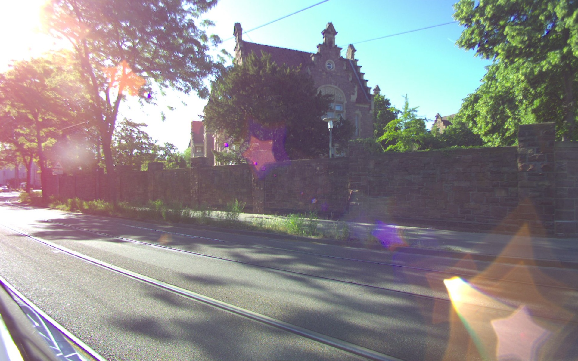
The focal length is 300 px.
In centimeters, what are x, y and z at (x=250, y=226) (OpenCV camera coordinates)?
(-112, 149, 975)

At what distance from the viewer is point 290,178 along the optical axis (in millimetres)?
12376

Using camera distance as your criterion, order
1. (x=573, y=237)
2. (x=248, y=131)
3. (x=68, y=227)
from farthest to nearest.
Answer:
1. (x=248, y=131)
2. (x=68, y=227)
3. (x=573, y=237)

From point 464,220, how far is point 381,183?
262 centimetres

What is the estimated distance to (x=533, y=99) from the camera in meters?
14.6

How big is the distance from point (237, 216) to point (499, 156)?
7737 mm

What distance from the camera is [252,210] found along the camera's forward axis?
1358cm

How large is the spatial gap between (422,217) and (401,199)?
83 cm

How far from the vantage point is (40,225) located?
11.8 m

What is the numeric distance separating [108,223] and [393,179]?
1163cm

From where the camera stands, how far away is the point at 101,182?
80.1 ft

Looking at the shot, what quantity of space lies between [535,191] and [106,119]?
16938mm

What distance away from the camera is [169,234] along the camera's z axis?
11602mm

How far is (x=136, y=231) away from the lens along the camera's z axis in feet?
33.5

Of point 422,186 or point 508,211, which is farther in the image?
point 422,186

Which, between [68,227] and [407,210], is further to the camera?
[68,227]

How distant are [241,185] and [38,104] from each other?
647 inches

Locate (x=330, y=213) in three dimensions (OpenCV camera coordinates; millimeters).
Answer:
(1720, 1224, 11153)

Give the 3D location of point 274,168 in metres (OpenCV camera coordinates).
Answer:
(-0.43, -0.48, 12.92)

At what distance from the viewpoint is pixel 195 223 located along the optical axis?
1095 centimetres

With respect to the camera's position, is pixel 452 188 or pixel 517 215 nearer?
pixel 517 215

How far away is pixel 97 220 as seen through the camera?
13.9 metres

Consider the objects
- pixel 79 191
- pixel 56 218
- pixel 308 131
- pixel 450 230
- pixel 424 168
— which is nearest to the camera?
pixel 450 230
